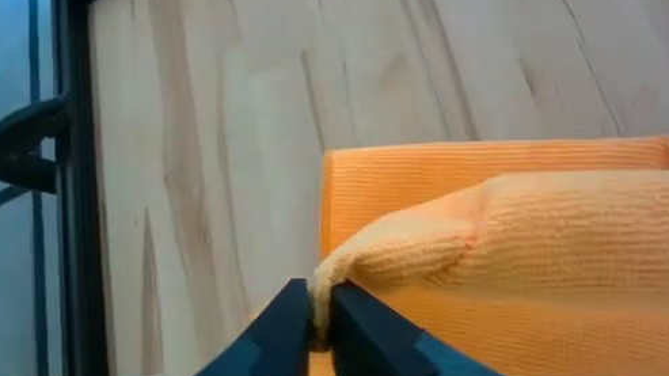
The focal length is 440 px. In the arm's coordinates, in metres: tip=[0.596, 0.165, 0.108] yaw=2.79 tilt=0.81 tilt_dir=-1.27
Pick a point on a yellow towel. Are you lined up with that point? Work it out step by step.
Yellow towel: at (524, 242)
Spot straight below the gripper: (422, 314)
Gap right in the picture ≈ 0.046 m
Gap up in the picture ≈ 0.012 m
Picture right, in the arm's axes = (cos(yaw), sin(yaw)) = (cos(2.79), sin(2.79)) = (-0.939, 0.344)
Picture up, in the arm's axes = (-sin(yaw), cos(yaw)) = (-0.344, -0.939)
Move = gap right * picture right + gap up * picture up = 0.046 * (-0.939, 0.344) + 0.012 * (-0.344, -0.939) = (-0.047, 0.005) m
Target = tip + move = (0.596, 0.165) + (-0.047, 0.005) = (0.549, 0.170) m
Distance to move = sqrt((-0.047)^2 + 0.005^2) = 0.047 m
Lined up (within 0.02 m)? 0.047 >= 0.02, so no
